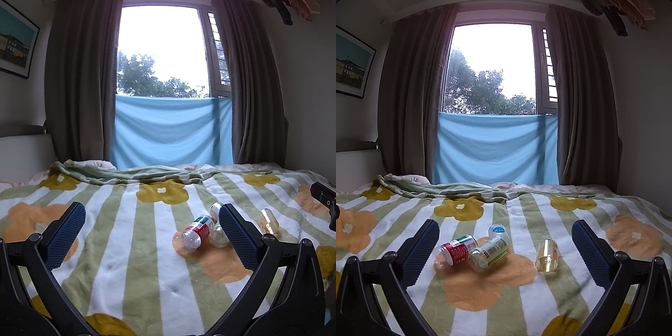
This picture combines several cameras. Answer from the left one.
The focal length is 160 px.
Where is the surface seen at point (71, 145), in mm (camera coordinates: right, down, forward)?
(-733, -165, 1045)

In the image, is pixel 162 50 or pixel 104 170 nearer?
pixel 104 170

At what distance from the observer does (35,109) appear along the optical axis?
89.1 cm

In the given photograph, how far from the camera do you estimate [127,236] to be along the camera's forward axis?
1.406 feet

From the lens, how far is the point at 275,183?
75.0 centimetres

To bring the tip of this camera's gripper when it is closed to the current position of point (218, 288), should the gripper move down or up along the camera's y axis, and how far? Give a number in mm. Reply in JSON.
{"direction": "down", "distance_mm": 233}

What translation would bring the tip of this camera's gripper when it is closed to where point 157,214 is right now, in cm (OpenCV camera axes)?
(-2.3, 13.7, 41.7)

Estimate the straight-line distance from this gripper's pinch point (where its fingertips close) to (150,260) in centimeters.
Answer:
29.5

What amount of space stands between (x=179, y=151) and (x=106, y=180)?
74.1cm

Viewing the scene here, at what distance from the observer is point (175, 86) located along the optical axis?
4.244 feet

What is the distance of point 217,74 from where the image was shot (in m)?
1.305

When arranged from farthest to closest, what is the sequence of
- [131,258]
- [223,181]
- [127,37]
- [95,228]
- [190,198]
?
[127,37]
[223,181]
[190,198]
[95,228]
[131,258]

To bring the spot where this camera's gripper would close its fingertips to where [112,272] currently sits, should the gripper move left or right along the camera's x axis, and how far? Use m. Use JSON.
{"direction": "left", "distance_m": 0.106}

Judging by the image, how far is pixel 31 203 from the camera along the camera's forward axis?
445 mm

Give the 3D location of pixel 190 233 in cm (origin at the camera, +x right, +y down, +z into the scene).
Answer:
(5.6, 15.8, 36.4)

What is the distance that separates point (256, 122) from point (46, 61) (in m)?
1.962

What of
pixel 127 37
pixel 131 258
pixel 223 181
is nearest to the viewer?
pixel 131 258

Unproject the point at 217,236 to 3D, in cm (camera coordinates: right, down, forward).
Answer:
(13.3, 18.2, 38.3)

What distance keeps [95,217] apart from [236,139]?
1.240 m

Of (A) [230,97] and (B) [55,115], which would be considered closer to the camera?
(B) [55,115]

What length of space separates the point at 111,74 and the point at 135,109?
353 mm

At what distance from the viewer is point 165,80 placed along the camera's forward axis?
1267 mm

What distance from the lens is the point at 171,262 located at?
1.130ft

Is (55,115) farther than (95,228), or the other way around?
(55,115)

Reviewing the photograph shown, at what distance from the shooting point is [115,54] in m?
0.983

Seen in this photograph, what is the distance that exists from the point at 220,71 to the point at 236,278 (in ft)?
5.304

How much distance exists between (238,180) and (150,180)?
0.476m
